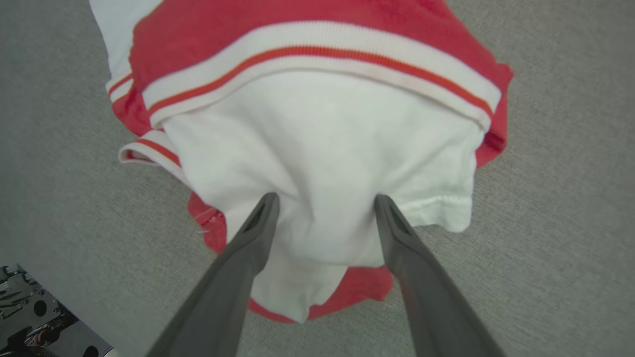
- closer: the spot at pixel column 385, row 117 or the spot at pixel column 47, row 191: The spot at pixel column 385, row 117.
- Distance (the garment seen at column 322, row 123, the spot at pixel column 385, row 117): 2.5 centimeters.
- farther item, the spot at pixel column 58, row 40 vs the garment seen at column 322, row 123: The spot at pixel column 58, row 40.
